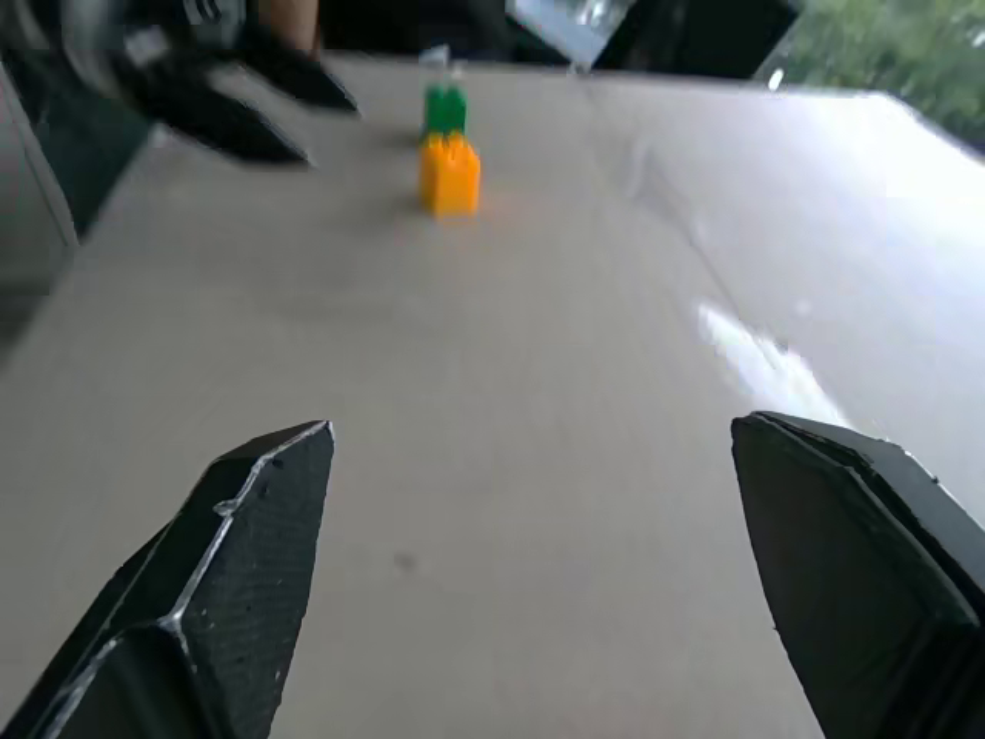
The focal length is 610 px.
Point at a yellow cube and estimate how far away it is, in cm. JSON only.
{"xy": [450, 162], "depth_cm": 39.9}
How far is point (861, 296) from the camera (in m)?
0.41
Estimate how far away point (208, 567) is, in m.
0.06
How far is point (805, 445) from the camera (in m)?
0.08
